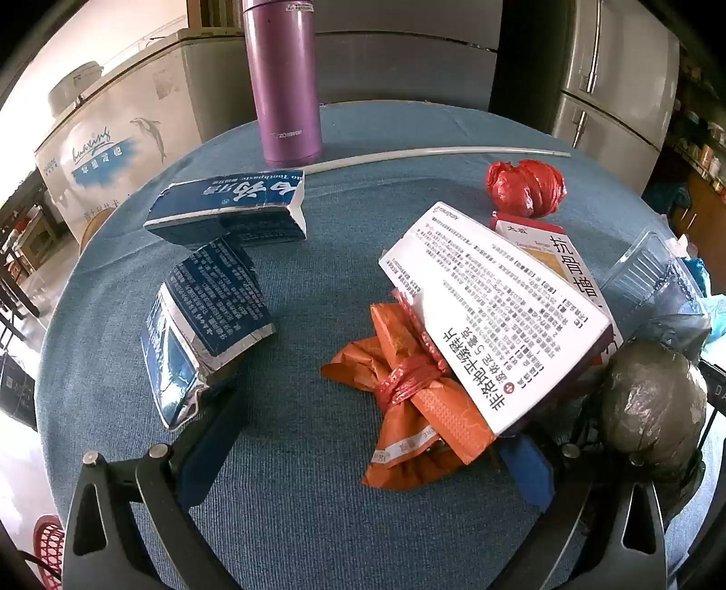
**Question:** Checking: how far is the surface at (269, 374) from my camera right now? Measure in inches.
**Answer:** 4.6in.

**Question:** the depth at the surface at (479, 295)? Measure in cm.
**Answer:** 8.9cm.

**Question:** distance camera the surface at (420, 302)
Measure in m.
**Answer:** 0.106m.

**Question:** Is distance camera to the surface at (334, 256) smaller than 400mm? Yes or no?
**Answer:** Yes.

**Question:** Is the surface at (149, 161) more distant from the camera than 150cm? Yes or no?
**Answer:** No.

